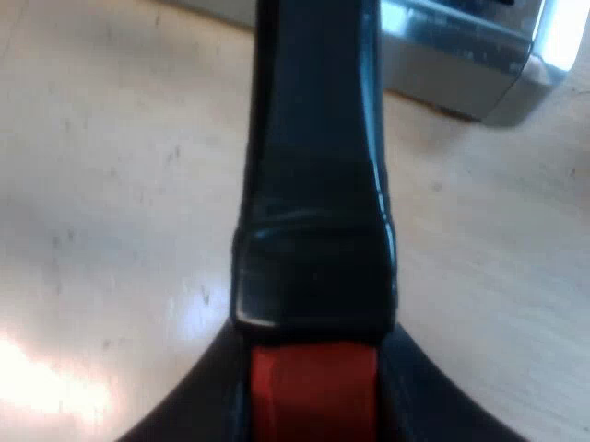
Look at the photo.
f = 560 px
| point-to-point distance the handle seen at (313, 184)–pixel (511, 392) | 23.2 cm |
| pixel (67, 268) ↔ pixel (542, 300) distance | 23.7 cm |
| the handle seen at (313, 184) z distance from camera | 9.2 cm |
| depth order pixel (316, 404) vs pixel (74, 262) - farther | Pixel (74, 262) |
